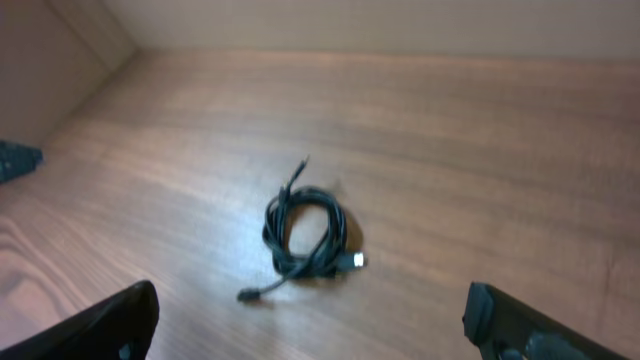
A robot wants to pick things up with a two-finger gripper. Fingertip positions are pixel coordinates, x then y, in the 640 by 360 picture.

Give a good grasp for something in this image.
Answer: [[261, 247], [293, 233]]

